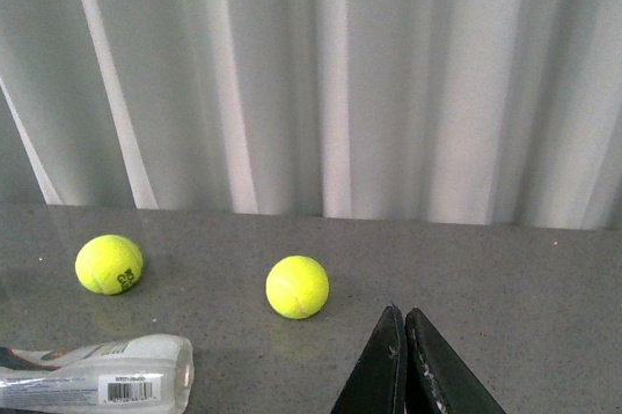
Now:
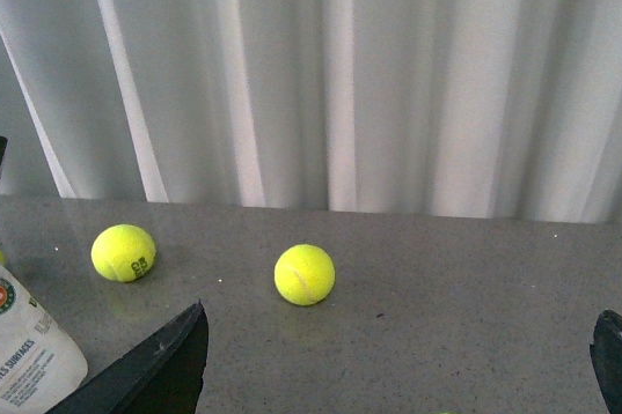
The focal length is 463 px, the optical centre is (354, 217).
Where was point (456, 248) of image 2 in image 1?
[454, 256]
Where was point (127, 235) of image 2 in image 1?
[113, 246]
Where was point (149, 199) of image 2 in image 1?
[138, 205]
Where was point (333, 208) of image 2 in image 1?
[327, 215]
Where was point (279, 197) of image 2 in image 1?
[272, 203]
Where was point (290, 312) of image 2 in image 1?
[282, 326]
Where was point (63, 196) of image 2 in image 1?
[48, 202]
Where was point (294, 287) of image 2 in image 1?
[287, 300]
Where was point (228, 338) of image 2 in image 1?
[218, 354]
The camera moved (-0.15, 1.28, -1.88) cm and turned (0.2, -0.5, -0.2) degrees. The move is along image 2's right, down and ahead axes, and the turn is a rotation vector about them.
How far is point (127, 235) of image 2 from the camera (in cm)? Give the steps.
Match in image 1: (113, 246)
Lens distortion: small
Without the rotation = (113, 246) rotated by (-0.2, 0.5, 0.2) degrees = (118, 247)
Disparity in y = 247 - 235 = 12 px
Pixels from centre = 247 - 217 = 30 px
Depth = (focal length × move down - pixels from centre × move ahead) / disparity = (463 × 1.28 - 30 × (-1.88)) / 12 = (592.64 - (-56.4)) / 12 = 649.04 / 12 = 54.1 cm
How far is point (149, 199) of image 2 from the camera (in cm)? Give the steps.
Match in image 1: (138, 205)
Lens distortion: small
Without the rotation = (138, 205) rotated by (-0.2, 0.5, 0.2) degrees = (143, 206)
Disparity in y = 206 - 199 = 7 px, too small to triangulate
Estimated depth ≈ 74.2 cm
